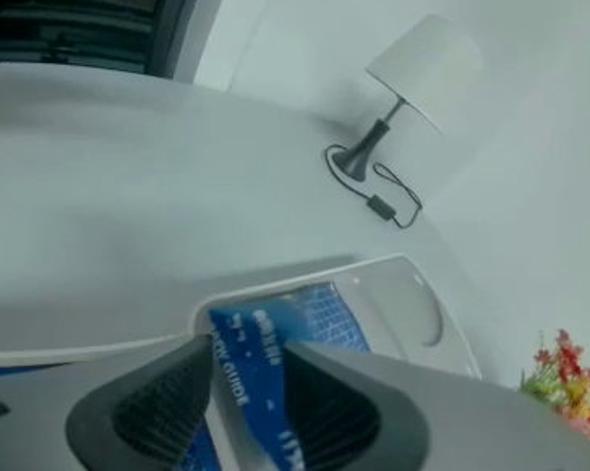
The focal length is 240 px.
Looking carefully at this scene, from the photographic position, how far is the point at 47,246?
0.476ft

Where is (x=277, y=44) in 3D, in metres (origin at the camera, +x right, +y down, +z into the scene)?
(-0.023, -0.461, 0.494)

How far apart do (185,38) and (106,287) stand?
78.3cm

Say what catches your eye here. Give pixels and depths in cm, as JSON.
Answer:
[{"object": "blue packet", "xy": [253, 395], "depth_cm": 10.3}]

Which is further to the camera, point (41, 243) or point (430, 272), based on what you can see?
point (430, 272)

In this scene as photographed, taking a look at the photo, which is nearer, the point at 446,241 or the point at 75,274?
the point at 75,274

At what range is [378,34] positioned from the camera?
0.572 metres

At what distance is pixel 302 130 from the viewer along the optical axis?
0.589m

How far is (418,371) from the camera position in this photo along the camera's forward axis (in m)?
0.075

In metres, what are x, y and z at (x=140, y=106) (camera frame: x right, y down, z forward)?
(-0.251, -0.219, 0.320)

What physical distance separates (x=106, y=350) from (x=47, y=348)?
7.3 cm

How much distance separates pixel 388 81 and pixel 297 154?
221 mm

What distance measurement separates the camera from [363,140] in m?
0.536

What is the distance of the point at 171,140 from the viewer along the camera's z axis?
31.1 cm

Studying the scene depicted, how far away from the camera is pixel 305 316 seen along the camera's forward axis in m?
0.150

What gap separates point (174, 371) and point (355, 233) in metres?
0.374

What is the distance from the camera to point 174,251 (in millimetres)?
219

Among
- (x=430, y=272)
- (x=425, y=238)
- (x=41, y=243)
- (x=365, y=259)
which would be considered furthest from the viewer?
(x=425, y=238)
